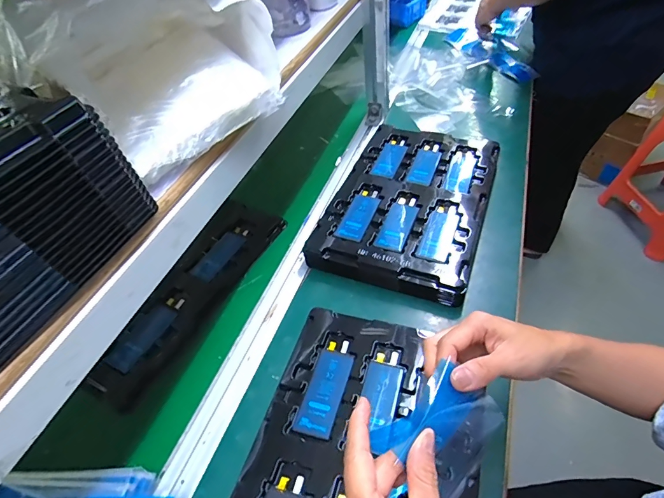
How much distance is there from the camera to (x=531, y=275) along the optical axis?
135.4 centimetres

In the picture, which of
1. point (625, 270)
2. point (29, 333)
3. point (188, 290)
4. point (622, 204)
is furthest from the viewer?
point (622, 204)

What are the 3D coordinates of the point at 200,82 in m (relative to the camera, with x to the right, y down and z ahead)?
(-0.123, -0.158, 0.378)

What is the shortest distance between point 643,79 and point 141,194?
3.494 feet

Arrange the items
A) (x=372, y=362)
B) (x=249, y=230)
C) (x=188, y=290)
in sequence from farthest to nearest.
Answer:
(x=249, y=230) > (x=188, y=290) > (x=372, y=362)

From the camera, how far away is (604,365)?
13.32 inches

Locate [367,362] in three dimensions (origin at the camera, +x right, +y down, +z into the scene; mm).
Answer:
(44, 136, 454)

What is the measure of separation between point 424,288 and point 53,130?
401 mm

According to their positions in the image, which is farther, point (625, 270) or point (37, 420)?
point (625, 270)

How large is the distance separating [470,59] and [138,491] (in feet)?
3.426

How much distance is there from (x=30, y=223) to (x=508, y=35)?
105.0 centimetres

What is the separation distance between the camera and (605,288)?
123.1 centimetres

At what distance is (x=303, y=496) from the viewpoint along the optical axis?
0.377m

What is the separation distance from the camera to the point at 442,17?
41.83 inches

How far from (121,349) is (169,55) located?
36.1cm

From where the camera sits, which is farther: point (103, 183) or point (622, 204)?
point (622, 204)

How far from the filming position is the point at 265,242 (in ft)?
1.988

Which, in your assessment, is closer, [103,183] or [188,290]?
[103,183]

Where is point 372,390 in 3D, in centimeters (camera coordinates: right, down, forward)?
(4.7, 16.2, 43.3)

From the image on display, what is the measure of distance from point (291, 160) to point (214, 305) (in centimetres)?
45.0

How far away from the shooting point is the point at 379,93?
767 mm

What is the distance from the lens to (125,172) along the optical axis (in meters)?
0.306

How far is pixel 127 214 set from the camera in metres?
0.317
